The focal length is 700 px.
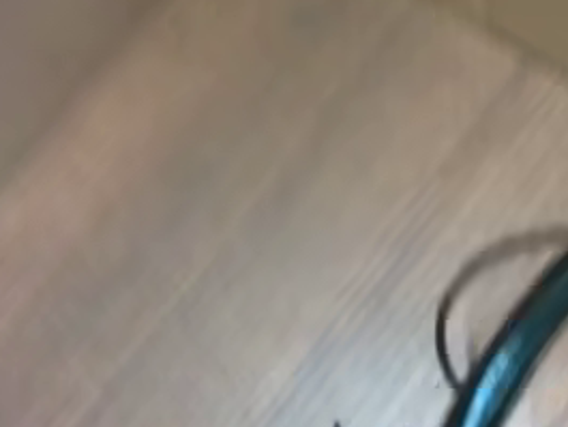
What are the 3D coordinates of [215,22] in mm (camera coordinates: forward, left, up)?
(530, 47, 139)

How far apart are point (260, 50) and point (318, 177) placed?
0.110m

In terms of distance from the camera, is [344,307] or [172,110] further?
[172,110]

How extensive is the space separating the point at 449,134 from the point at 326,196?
0.087 m

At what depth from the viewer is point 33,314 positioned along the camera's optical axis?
20.10 inches

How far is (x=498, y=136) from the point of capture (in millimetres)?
414

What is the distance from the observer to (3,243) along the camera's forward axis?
541 millimetres

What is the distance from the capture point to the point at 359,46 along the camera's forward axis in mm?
474

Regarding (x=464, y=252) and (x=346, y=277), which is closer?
(x=464, y=252)

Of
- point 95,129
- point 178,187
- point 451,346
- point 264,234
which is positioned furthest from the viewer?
point 95,129

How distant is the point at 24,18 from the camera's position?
468mm

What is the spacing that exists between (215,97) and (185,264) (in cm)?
12.0

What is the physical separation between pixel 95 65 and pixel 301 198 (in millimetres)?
181

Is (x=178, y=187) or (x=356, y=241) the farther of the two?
(x=178, y=187)

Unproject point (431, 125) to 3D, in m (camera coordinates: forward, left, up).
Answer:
(0.434, -0.094, 0.056)

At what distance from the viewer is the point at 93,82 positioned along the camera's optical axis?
530 millimetres

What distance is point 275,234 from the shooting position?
45.5cm

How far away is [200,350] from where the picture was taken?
451 millimetres

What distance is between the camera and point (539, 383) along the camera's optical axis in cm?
36.0

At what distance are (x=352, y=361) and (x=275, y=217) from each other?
0.108 metres

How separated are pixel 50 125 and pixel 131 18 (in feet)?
0.306

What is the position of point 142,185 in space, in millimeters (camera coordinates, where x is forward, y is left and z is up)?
(509, 93, 19)

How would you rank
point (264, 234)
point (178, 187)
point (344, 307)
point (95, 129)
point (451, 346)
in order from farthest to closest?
point (95, 129) > point (178, 187) > point (264, 234) > point (344, 307) > point (451, 346)
